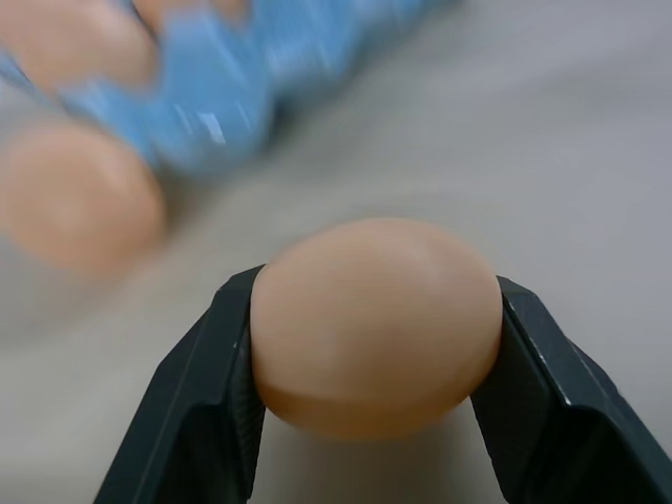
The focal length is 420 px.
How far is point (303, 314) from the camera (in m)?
0.068
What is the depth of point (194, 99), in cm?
13.5
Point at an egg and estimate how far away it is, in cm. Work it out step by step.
Position in the image: (376, 314)
Opposite edges: (250, 329), (500, 329)
Apparent size = 500 - 250 = 250 px
Physical size ≈ 4.2 cm
Depth = focal length * physical size / apparent size = 420 * 4.2 / 250 = 7.1 cm
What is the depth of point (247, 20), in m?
0.146
